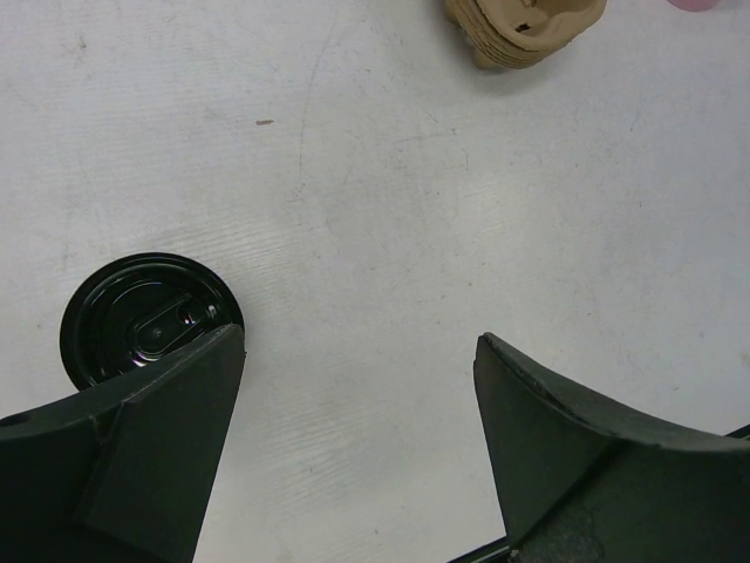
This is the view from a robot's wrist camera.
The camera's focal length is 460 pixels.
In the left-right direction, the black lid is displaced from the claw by 12.1 cm to the left.
